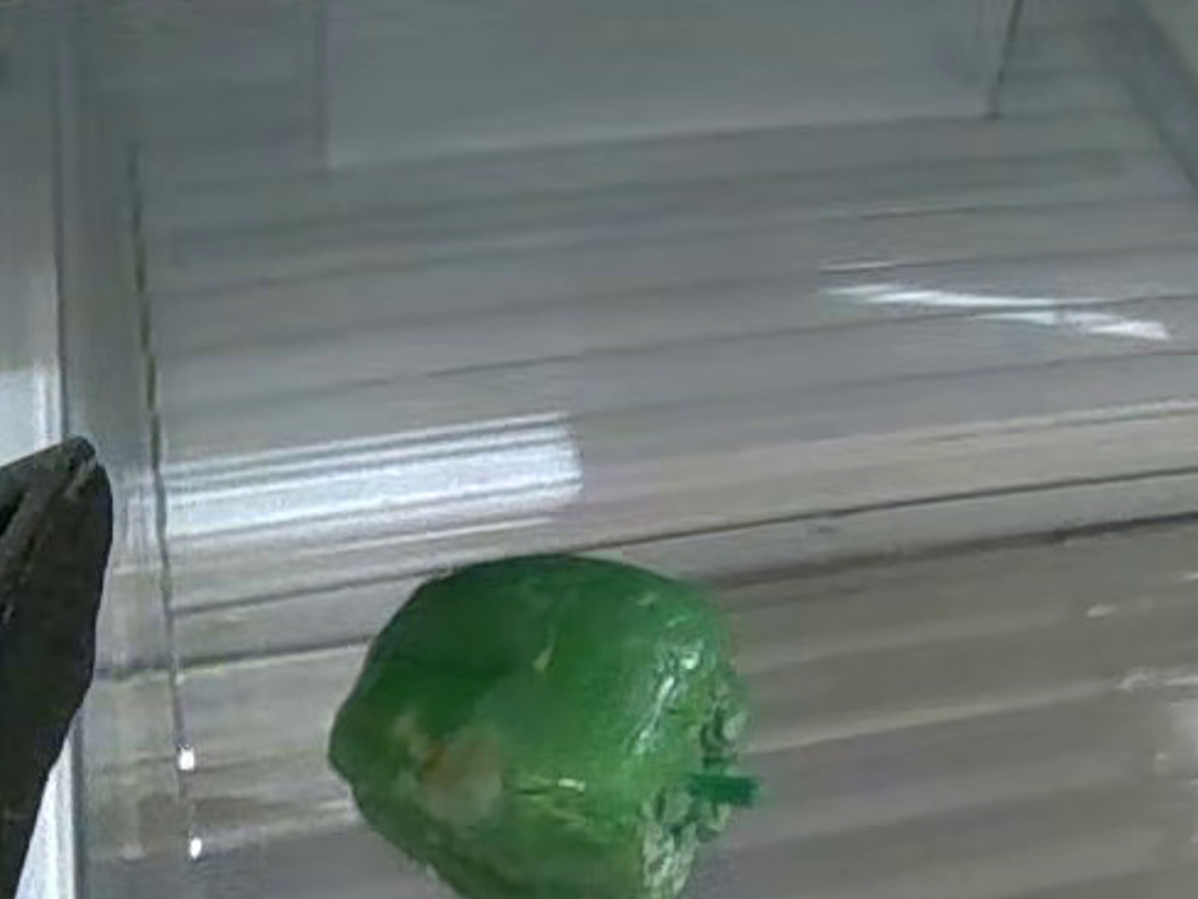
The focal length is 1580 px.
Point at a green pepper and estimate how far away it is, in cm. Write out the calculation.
Position in the image: (550, 741)
Opposite edges: (443, 882), (670, 577)
Apparent size = sqrt((670 - 443)^2 + (882 - 577)^2) = 380 px
Real size ≈ 7.3 cm
Depth = focal length * real size / apparent size = 1580 * 7.3 / 380 = 30.4 cm
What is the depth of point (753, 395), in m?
0.443
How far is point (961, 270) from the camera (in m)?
0.469
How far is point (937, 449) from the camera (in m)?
0.441
